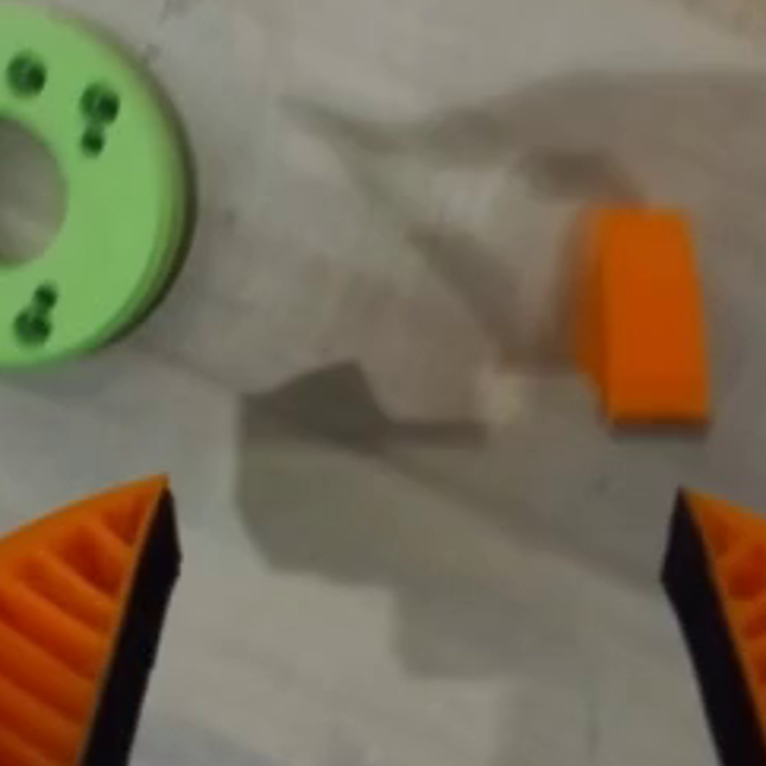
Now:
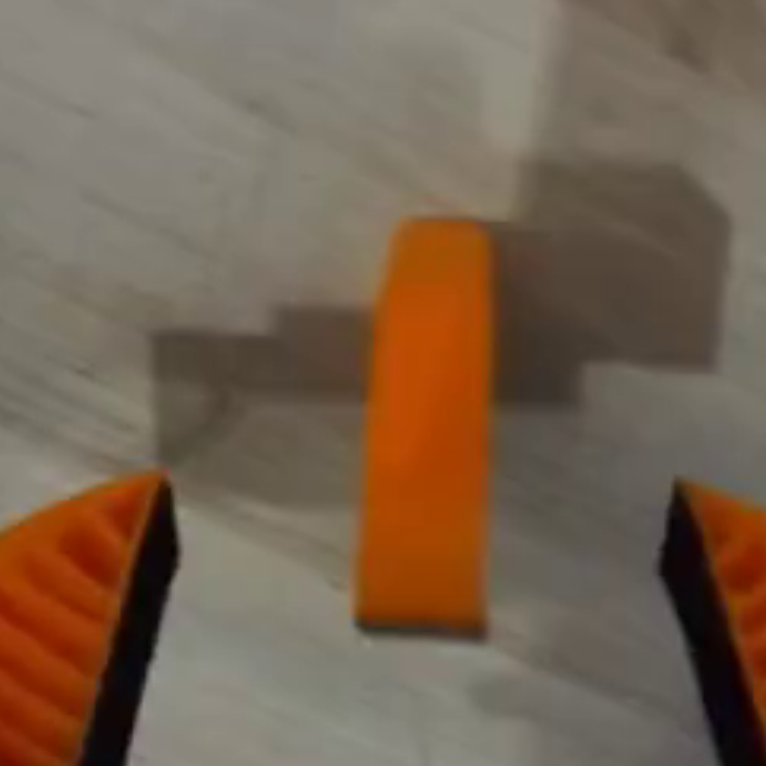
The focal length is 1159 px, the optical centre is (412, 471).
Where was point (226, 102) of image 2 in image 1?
[450, 120]
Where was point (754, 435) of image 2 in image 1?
out of view
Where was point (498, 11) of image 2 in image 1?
[661, 42]
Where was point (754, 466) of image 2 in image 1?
out of view
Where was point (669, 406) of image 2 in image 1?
out of view
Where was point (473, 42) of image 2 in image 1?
[642, 67]
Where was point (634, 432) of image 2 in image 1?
out of view
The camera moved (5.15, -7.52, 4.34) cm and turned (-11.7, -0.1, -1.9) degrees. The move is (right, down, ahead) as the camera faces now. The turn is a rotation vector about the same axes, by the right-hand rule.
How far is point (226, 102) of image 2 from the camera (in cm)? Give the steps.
In image 1: (450, 120)
Lens distortion: small
With the camera's turn undone = (450, 120) rotated by (11.7, 0.1, 1.9) degrees = (472, -158)
Shift in y = -158 - 102 = -260 px
Pixels from centre = -158 - 471 = -629 px
Depth = (focal length · move down - pixels from centre · move ahead) / shift = (1159 · (-7.52) - (-629) · 4.34) / (-260) = (-8715.68 - (-2729.86)) / (-260) = -5985.82 / (-260) = 23.0 cm
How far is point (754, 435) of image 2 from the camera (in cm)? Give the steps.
In image 1: out of view, so can't triangulate
Depth by eye ≈ 25.7 cm
